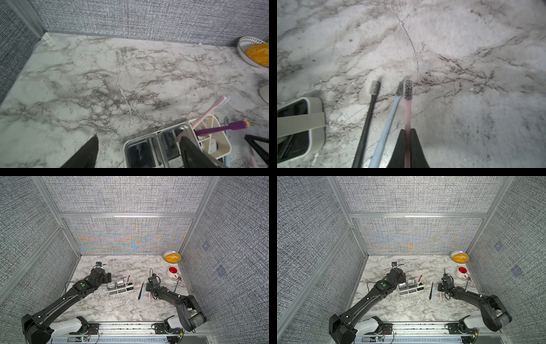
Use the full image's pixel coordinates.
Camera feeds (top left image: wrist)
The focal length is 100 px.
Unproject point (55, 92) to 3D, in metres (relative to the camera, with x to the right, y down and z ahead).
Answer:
(-0.268, 0.027, 0.341)

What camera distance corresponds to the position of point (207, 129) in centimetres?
20.4

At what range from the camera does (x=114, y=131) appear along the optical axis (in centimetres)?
30.1

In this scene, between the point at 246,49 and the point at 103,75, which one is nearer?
the point at 103,75

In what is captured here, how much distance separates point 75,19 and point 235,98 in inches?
29.80

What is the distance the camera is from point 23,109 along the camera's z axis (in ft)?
1.014

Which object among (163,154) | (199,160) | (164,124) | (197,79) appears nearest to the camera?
(199,160)

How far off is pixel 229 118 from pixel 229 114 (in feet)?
0.052

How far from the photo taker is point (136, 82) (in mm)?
385

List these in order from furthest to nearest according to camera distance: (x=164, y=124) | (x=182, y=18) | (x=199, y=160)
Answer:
(x=182, y=18), (x=164, y=124), (x=199, y=160)

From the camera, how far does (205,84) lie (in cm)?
40.6

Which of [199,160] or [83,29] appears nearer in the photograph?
[199,160]

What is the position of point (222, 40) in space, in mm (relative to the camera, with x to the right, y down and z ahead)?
(492, -229, 540)

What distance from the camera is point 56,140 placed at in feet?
0.922

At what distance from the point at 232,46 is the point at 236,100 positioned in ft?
1.166

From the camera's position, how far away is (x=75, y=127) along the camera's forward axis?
0.983 ft

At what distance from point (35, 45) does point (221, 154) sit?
0.697 metres

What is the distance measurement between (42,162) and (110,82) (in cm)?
27.2

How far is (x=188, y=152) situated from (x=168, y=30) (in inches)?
21.26

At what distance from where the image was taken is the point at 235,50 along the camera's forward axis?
518 millimetres

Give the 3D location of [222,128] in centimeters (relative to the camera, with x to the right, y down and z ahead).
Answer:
(16.4, 7.9, 17.8)

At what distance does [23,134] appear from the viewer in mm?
281
